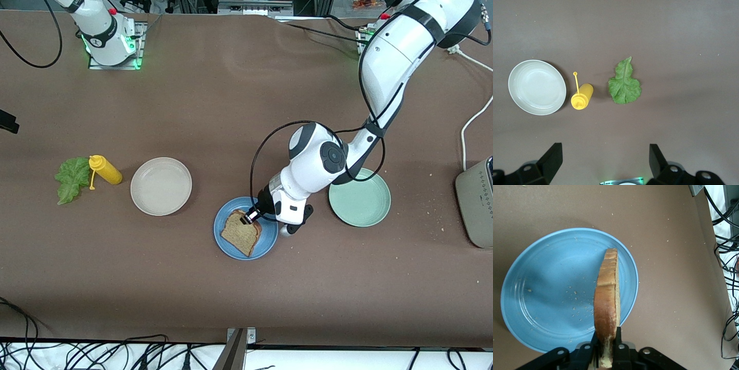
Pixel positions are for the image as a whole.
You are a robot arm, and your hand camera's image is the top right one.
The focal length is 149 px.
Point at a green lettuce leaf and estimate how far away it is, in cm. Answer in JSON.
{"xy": [624, 82], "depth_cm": 52.2}
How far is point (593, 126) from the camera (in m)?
0.586
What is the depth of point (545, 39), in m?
0.497
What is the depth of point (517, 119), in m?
0.572
